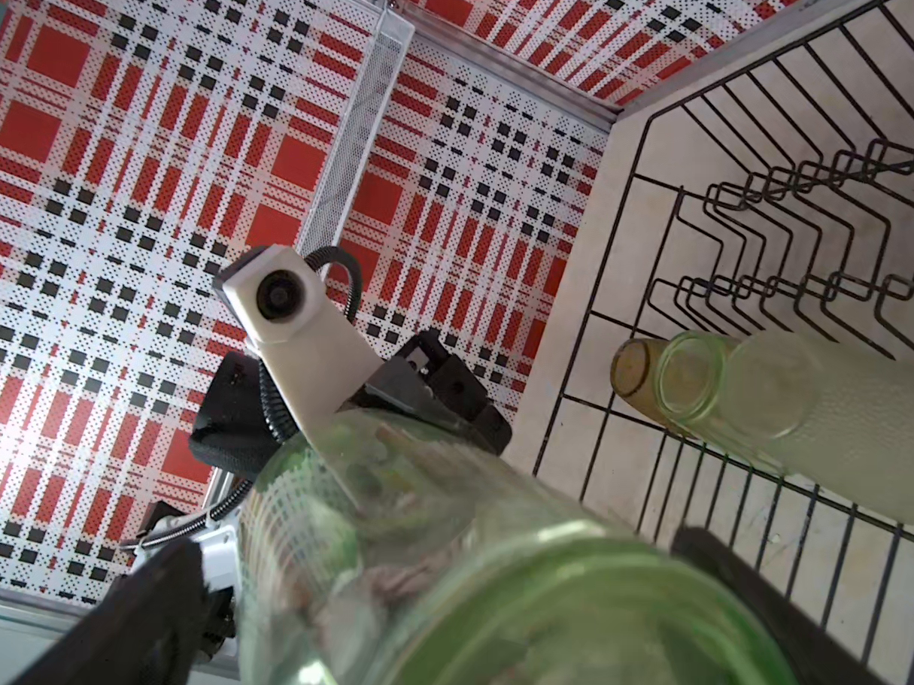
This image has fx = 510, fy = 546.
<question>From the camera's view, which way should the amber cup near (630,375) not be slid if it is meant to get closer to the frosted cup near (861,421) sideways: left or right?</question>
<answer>left</answer>
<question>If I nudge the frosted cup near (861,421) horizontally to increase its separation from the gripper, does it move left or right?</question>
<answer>right</answer>
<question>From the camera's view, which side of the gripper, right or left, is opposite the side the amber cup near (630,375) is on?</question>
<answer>left</answer>
